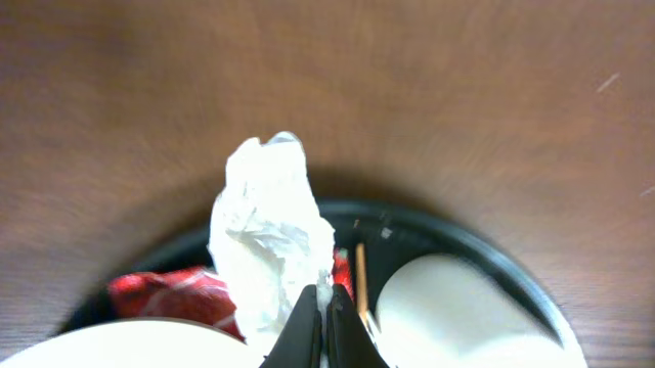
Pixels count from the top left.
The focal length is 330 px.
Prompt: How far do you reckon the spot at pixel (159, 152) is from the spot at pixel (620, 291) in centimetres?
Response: Approximately 31.6 centimeters

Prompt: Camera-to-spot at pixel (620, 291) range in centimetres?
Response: Approximately 23.0 centimeters

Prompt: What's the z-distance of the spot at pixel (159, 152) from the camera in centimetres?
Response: Approximately 18.5 centimeters

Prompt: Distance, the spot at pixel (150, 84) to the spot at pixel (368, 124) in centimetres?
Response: Approximately 12.5 centimeters

